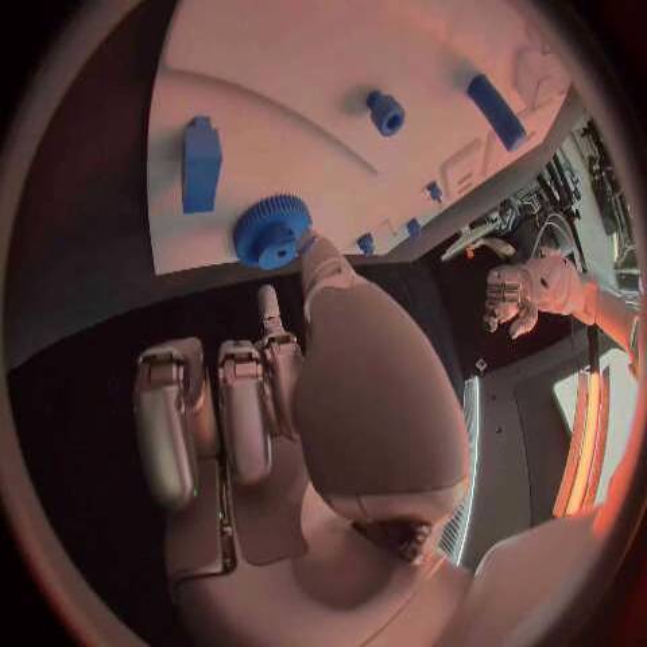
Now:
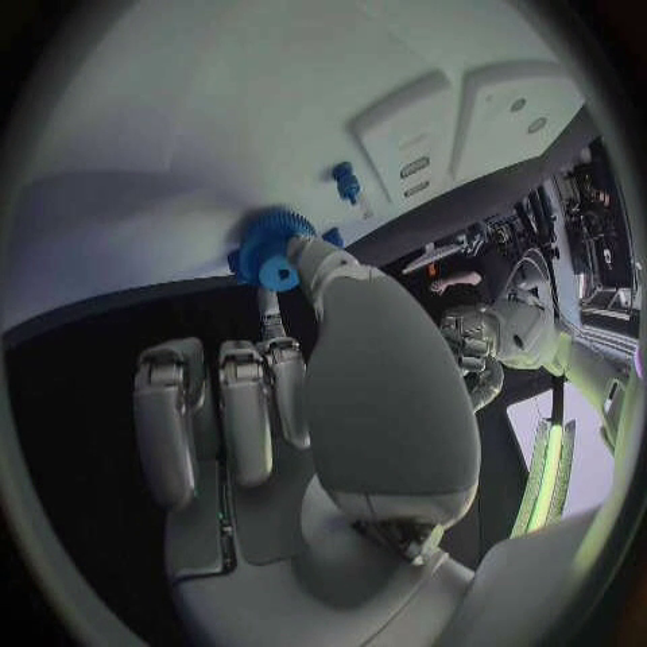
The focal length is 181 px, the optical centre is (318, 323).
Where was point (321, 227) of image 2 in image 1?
[409, 217]
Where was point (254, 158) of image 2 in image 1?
[406, 181]
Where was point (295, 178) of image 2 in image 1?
[413, 190]
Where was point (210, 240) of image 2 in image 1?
[362, 224]
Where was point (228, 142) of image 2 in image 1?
[404, 174]
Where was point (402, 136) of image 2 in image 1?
[462, 167]
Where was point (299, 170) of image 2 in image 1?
[417, 186]
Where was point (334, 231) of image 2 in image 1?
[416, 220]
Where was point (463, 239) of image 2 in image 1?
[496, 216]
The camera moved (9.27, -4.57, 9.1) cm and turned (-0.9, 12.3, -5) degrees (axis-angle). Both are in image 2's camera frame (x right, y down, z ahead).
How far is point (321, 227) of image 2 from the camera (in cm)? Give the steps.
Same point in image 1: (409, 217)
Lens distortion: too large to triangulate
Depth ≈ 17.2 cm
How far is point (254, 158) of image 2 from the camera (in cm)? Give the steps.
Same point in image 1: (406, 181)
Lens distortion: too large to triangulate
Depth ≈ 6.8 cm
